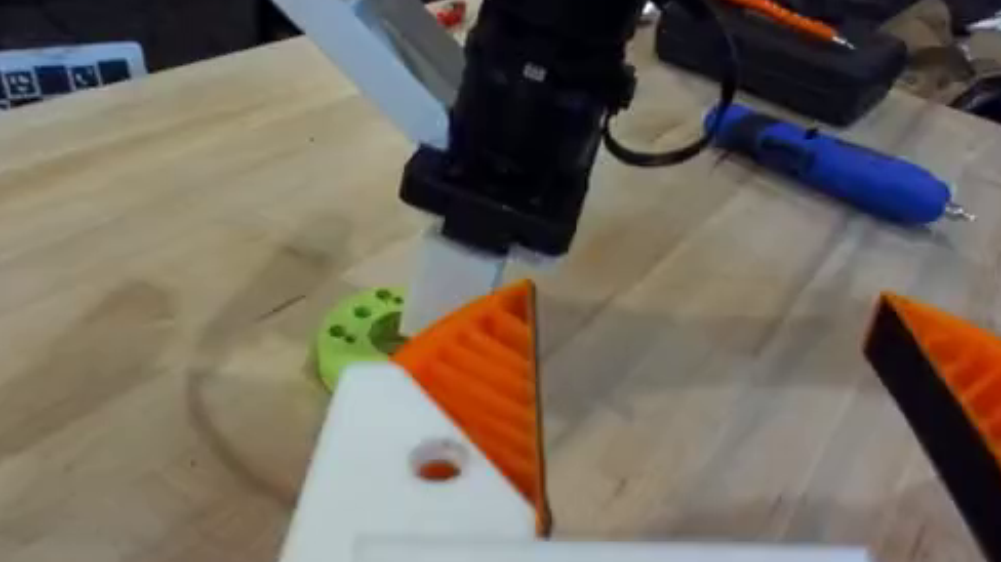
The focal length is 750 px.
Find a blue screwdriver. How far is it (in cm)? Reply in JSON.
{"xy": [889, 187], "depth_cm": 58.6}
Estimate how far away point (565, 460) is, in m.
0.361
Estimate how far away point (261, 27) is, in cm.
268.3
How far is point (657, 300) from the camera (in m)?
0.476
